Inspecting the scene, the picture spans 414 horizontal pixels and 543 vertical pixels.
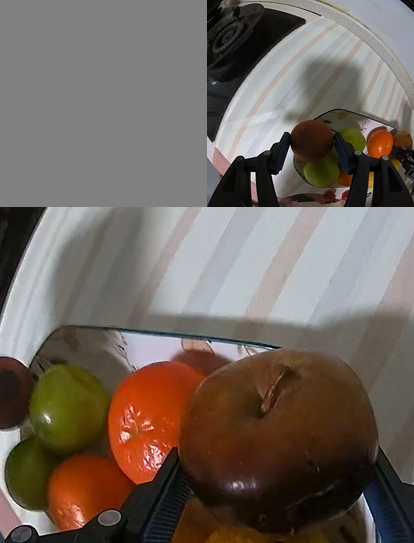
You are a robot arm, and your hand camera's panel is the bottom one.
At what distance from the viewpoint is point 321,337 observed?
0.156 meters

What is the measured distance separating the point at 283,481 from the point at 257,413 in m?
0.019

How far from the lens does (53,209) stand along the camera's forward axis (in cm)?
30.4

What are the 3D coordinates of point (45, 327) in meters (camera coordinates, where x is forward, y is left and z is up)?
(0.284, 0.158, 0.044)

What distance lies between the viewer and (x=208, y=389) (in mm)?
100

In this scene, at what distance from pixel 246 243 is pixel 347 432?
138 mm

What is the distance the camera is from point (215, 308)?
18.8 centimetres

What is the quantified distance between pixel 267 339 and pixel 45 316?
0.742 feet

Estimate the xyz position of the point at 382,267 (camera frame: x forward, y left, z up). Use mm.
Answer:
(140, -86, 55)

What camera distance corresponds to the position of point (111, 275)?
9.30 inches

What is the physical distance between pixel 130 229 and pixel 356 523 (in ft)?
0.803

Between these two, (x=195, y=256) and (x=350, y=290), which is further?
(x=195, y=256)

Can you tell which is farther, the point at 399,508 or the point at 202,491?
the point at 202,491

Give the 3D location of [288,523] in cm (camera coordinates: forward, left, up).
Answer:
(7.8, -2.0, -4.0)

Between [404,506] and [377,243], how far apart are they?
0.133 m

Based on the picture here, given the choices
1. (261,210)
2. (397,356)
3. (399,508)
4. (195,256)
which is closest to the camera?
(399,508)

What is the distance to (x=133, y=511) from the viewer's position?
3.10 inches

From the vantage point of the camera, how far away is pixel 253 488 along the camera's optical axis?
0.250 ft

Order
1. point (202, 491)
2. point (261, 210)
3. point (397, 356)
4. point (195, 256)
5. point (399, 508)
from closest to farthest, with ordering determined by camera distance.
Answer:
point (399, 508) < point (202, 491) < point (397, 356) < point (261, 210) < point (195, 256)

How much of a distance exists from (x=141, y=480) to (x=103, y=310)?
145 millimetres

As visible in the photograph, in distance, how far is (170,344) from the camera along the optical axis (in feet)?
0.559

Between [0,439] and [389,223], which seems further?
[0,439]

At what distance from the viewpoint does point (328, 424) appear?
0.078 m
